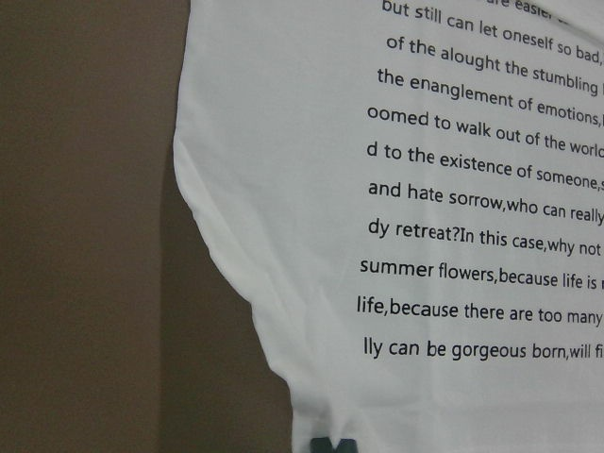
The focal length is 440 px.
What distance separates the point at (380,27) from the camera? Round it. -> Somewhere near 0.26 metres.
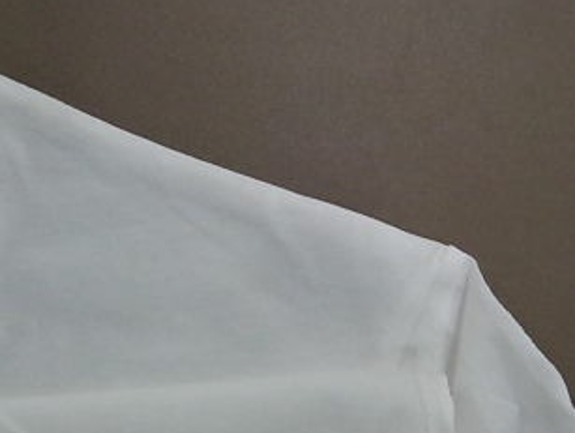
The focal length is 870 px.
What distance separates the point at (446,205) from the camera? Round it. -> Somewhere near 0.27 metres.
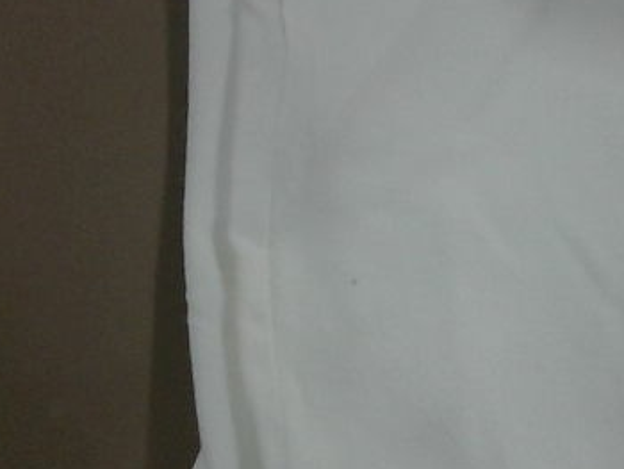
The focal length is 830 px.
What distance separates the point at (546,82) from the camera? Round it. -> Somewhere near 0.20 metres.
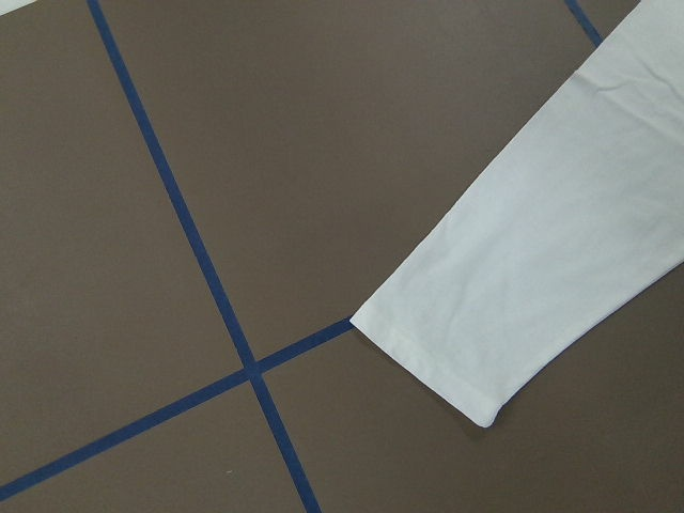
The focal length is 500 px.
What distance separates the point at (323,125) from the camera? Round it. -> Somewhere near 0.43 metres.
